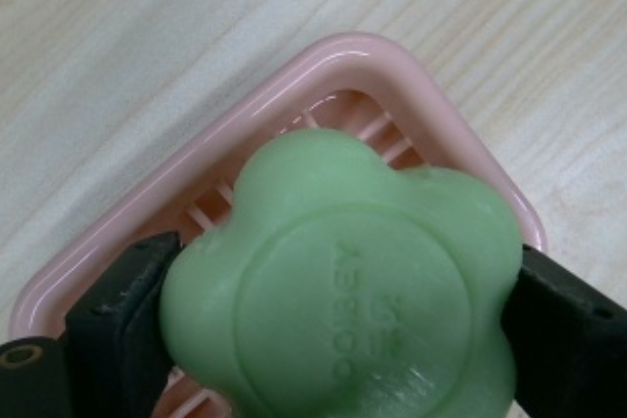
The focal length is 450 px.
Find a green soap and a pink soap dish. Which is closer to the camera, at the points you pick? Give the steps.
Green soap: at (332, 300), depth ≈ 6.8 cm
Pink soap dish: at (355, 87), depth ≈ 11.7 cm
Depths: 6.8 < 11.7
Closer: green soap
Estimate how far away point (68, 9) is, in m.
0.132
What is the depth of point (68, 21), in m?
0.132
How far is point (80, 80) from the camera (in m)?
0.133
